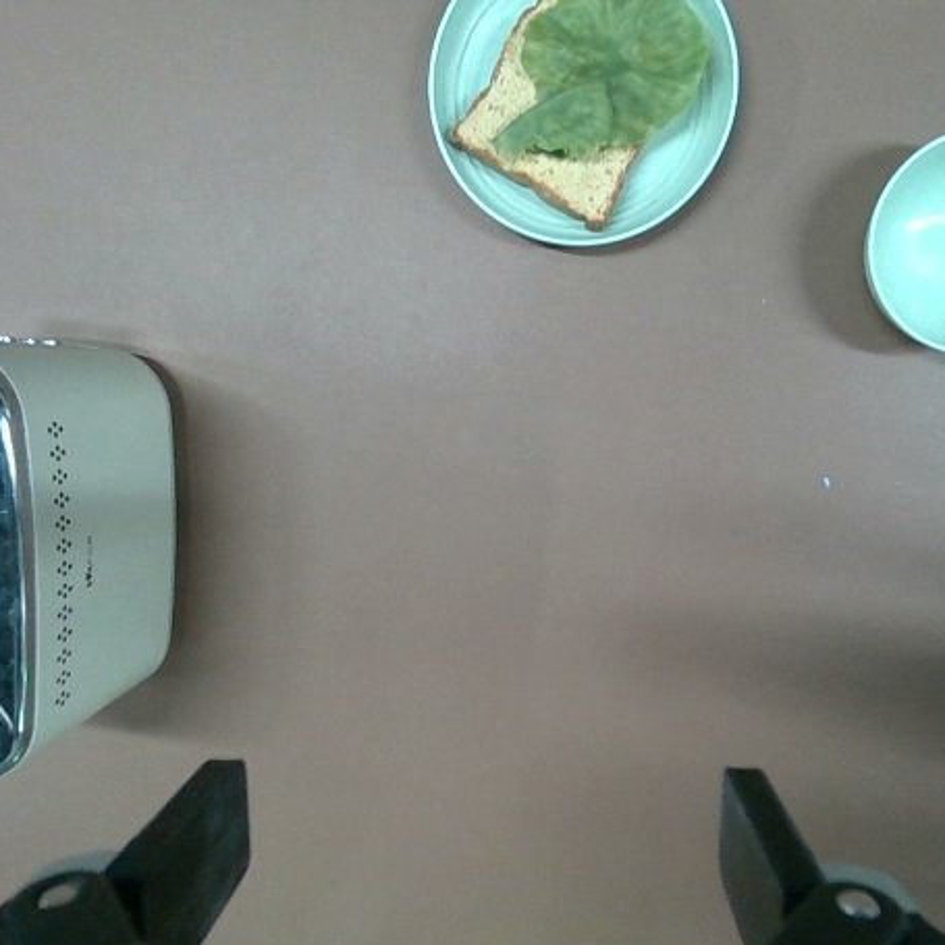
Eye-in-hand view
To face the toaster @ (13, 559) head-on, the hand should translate twenty-seven centimetres to the left and one centimetre up.
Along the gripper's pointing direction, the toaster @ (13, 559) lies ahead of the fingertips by twenty-six centimetres.
